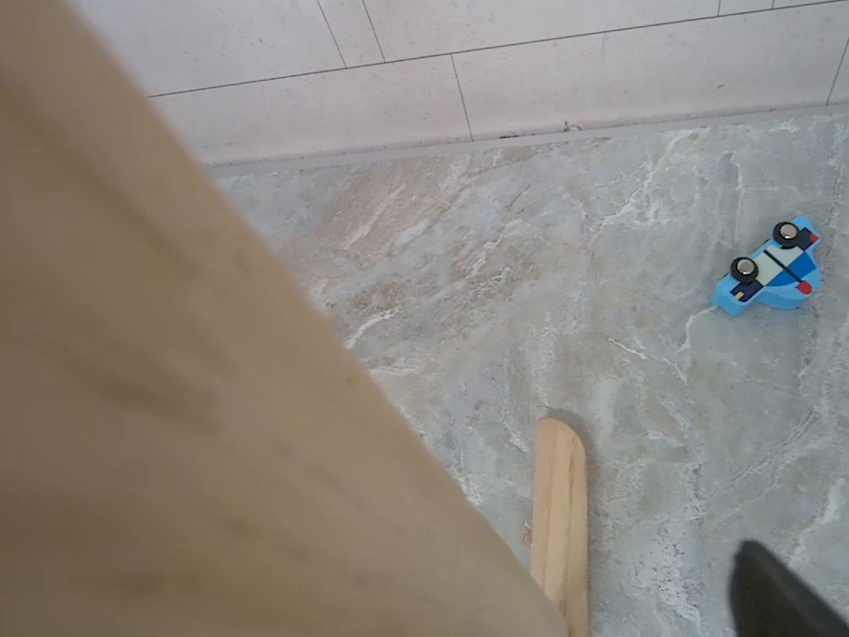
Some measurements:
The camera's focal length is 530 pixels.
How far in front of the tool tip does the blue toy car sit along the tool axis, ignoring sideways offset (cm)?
Roughly 24 centimeters
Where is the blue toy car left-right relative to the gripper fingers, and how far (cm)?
Right by 19 centimeters
